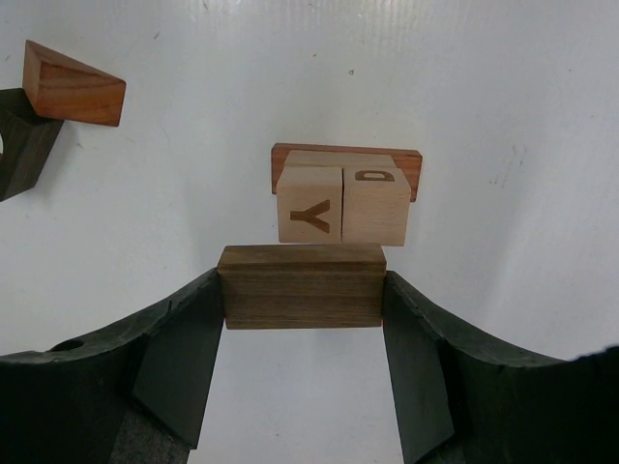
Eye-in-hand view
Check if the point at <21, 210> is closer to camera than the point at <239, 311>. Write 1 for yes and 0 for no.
0
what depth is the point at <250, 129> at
23.3 centimeters
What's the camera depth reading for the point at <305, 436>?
35.5 centimeters
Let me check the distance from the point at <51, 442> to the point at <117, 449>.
1.9 centimeters
